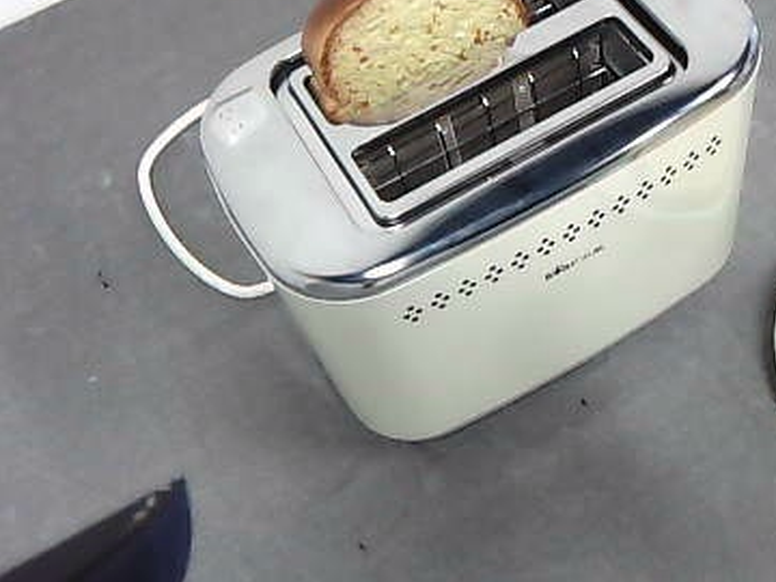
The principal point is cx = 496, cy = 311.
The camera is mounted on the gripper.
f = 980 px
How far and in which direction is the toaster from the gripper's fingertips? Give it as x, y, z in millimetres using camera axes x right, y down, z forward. [-15, -52, 277]
